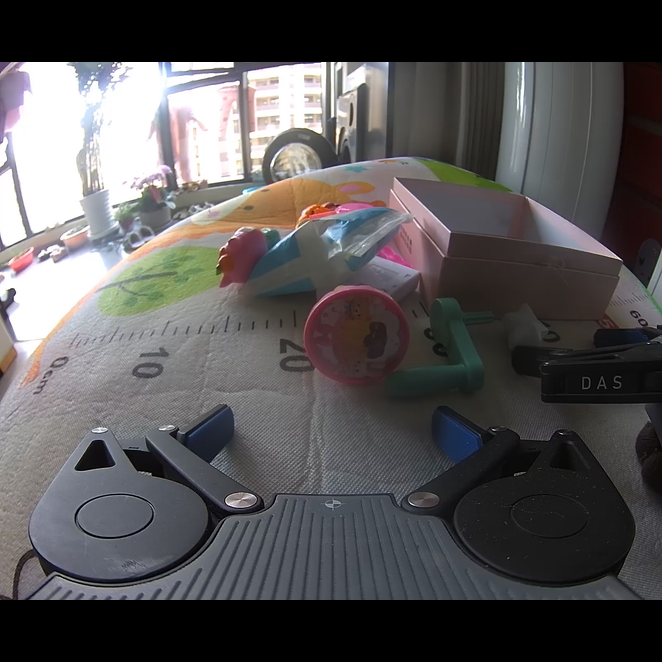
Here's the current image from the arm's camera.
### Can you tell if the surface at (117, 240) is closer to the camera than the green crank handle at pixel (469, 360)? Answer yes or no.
no

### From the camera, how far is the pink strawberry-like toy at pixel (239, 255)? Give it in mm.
roughly 228 millimeters

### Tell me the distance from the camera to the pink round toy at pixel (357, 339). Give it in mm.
roughly 159 millimeters

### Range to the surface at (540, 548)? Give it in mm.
roughly 38 millimeters

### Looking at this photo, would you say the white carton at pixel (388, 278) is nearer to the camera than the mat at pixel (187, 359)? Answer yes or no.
no

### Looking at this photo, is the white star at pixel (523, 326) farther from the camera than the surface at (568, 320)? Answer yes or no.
no

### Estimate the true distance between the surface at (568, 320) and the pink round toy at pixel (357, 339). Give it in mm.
roughly 214 millimeters

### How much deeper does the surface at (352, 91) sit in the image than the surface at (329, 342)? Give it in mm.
roughly 785 millimeters

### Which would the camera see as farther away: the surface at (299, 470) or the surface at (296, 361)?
the surface at (296, 361)

